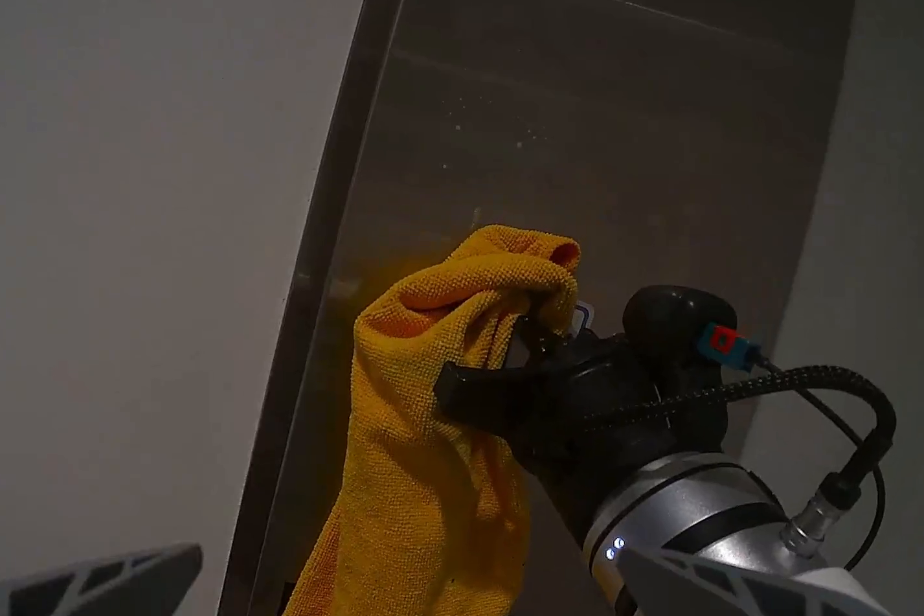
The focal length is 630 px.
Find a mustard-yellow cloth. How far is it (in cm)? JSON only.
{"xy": [406, 588], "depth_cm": 32.1}
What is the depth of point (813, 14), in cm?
37.7
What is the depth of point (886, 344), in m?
0.495
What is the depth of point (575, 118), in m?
0.362
